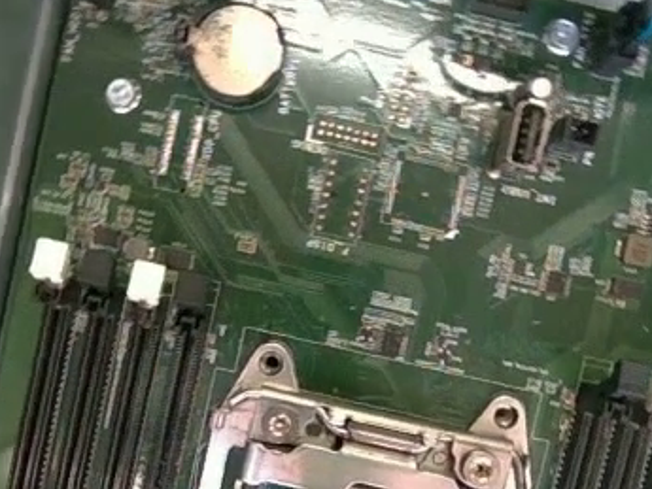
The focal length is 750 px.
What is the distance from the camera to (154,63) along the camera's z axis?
174mm

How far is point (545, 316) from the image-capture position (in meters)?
0.18

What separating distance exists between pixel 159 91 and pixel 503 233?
85 millimetres

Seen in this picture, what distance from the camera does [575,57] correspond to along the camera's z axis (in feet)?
0.59

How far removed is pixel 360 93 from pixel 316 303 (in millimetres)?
49

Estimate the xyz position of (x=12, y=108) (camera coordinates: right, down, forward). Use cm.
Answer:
(-6.7, -2.9, 16.0)

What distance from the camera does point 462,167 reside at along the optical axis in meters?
0.18

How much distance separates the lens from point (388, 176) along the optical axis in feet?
0.58

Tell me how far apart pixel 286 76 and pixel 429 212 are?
45mm

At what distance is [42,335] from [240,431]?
0.163 ft

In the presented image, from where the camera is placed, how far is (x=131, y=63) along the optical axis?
17.4 cm

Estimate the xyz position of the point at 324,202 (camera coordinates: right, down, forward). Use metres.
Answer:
(-0.001, -0.009, 0.175)

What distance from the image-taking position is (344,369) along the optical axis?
0.17 m

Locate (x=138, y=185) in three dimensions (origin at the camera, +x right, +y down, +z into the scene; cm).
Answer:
(-4.3, -1.3, 17.2)

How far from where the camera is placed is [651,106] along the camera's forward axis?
18.1cm

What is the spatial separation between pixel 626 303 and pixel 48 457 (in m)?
0.14

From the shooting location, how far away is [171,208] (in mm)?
172

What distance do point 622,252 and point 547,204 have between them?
0.067 feet
